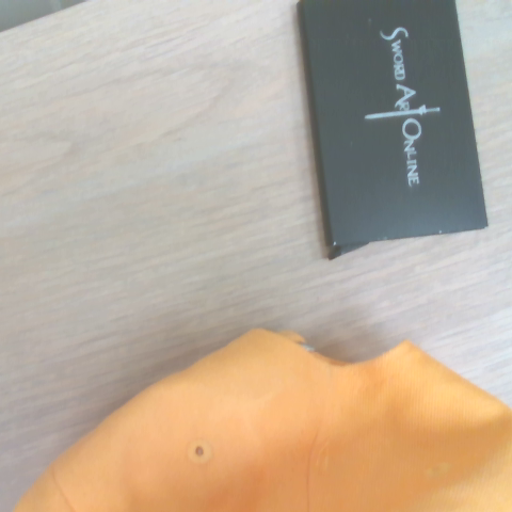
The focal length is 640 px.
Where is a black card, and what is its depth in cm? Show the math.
Position in the image: (392, 122)
Endpoints: (312, 129), (470, 108)
Span in the image = √((470 - 312)² + (129 - 108)²) = 159 px
Physical span ≈ 5.9 cm
Distance from the camera = focal length · physical span / span in the image = 640 · 5.9 / 159 = 23.7 cm
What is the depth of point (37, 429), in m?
0.235
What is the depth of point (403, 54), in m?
0.240
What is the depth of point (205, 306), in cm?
23.9
